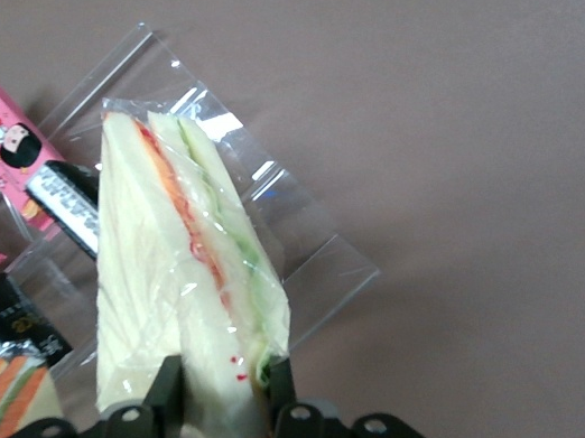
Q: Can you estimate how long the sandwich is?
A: Around 11.9 cm long.
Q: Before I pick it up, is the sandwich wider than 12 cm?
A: no
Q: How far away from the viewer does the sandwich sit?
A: Looks like 14.1 cm.
